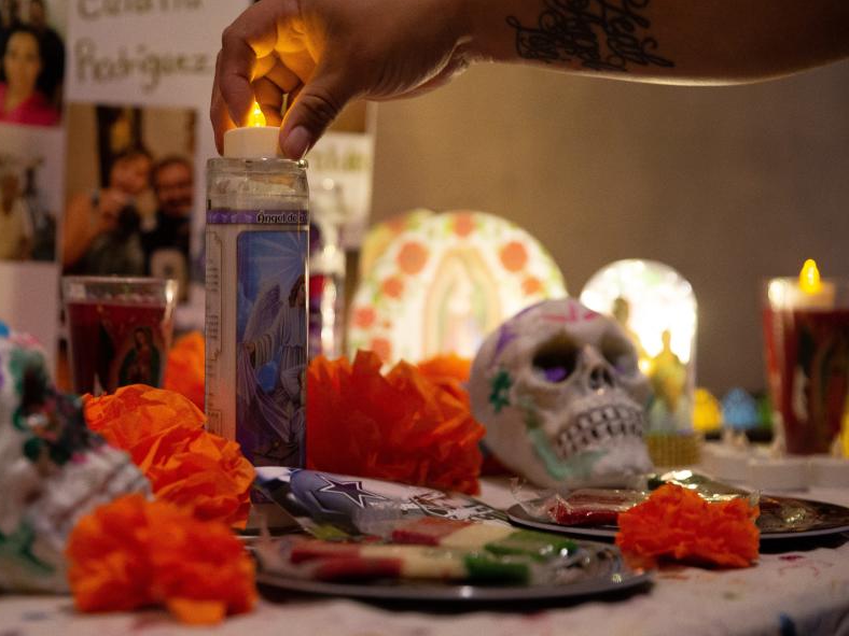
Could you estimate how far the decorated round plate near x=564, y=589 is from the camera? Tell me briefly. Roughly 33.0 inches.
Find the depth of the decorated sugar skull near x=561, y=398. Tell me briefly. Looks like 46.3 inches.
Can you see whether point x=279, y=12 or the plastic snack wrapper near x=402, y=535 is farther from the camera? Tell me briefly. Looks like point x=279, y=12.
